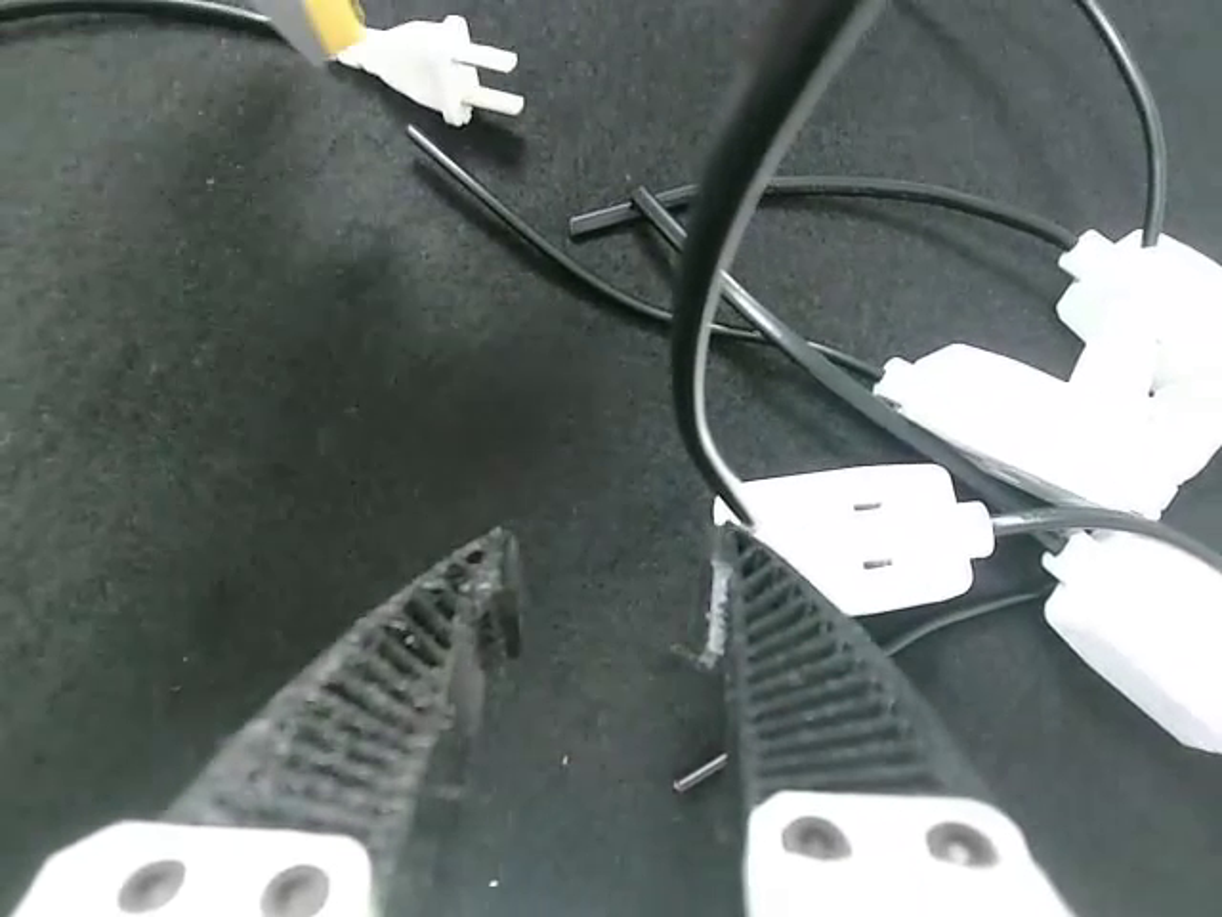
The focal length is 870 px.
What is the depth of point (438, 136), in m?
0.219
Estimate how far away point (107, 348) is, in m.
0.192
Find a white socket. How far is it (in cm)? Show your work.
Position in the image: (881, 541)
Edges: (864, 467), (884, 611)
Apparent size = √((884 − 864)² + (611 − 467)²) = 145 px
True size ≈ 2.9 cm
Depth = focal length × true size / apparent size = 870 × 2.9 / 145 = 17.4 cm
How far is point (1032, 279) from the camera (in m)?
0.225
